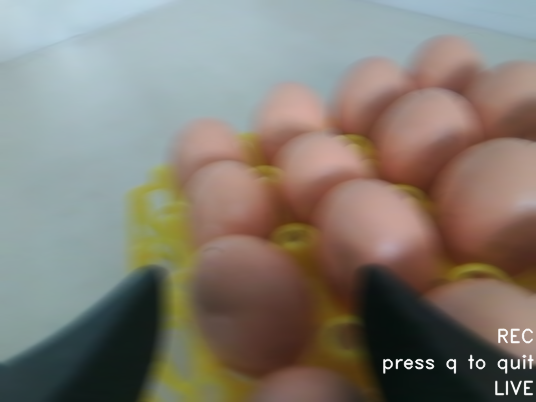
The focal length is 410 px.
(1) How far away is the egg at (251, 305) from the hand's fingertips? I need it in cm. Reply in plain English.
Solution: About 0.7 cm straight-line.
